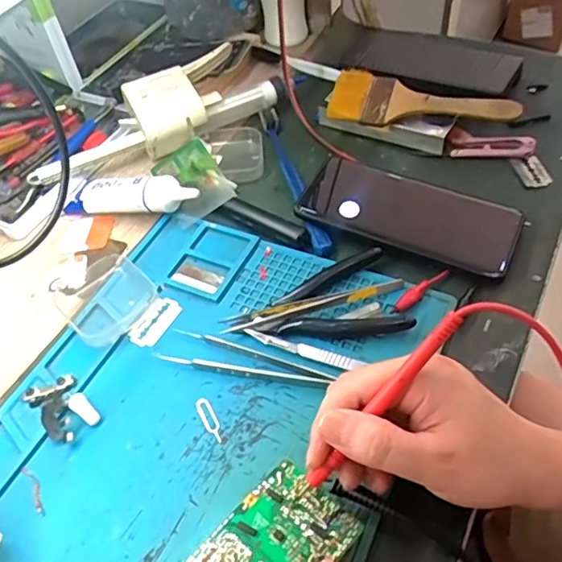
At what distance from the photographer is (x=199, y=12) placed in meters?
0.627

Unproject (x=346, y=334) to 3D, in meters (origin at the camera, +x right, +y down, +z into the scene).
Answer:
(0.045, 0.036, 0.388)

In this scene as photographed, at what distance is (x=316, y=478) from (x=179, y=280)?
0.672 feet

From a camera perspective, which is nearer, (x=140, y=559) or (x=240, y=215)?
(x=140, y=559)

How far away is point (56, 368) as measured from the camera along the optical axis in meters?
0.392

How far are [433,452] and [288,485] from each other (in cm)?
8.4

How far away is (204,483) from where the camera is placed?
337mm

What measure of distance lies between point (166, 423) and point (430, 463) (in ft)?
0.570

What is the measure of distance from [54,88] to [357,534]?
0.524 meters

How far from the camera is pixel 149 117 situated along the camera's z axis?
0.507 m

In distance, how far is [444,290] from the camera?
0.405 m

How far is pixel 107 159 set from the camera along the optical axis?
0.524 meters

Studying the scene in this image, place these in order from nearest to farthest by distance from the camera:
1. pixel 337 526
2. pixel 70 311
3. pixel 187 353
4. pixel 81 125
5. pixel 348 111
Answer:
pixel 337 526 → pixel 187 353 → pixel 70 311 → pixel 348 111 → pixel 81 125

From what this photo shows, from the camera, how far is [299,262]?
0.441m

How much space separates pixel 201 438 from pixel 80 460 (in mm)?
75

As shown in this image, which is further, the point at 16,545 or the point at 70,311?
the point at 70,311

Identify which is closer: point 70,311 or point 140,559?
point 140,559

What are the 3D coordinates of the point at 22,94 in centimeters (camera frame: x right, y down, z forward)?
(-26.6, -19.2, 58.8)

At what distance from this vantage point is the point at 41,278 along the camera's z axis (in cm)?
45.8

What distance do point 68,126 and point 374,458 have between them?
17.99 inches

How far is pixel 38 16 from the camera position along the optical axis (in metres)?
0.549

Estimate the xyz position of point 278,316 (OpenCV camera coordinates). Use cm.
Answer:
(-0.1, 2.5, 39.9)

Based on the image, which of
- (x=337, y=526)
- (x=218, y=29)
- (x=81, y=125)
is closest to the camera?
(x=337, y=526)
